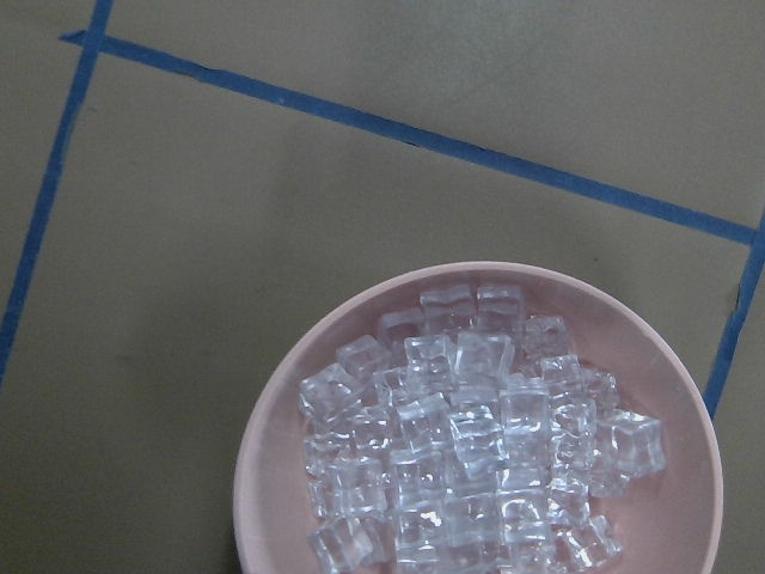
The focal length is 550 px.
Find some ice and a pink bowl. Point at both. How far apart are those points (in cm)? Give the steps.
Ice: pixel (447, 307), depth ≈ 26.2 cm
Pink bowl: pixel (667, 519), depth ≈ 25.3 cm
Offset in the image plane ≈ 13.9 cm
Depth offset = 26.2 - 25.3 = 0.9 cm
Straight-line distance = sqrt(offset in the image plane^2 + depth offset^2) = sqrt(13.9^2 + 0.9^2) = 13.9 cm
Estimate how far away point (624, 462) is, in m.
0.270
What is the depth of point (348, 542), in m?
0.281
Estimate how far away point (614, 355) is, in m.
0.260
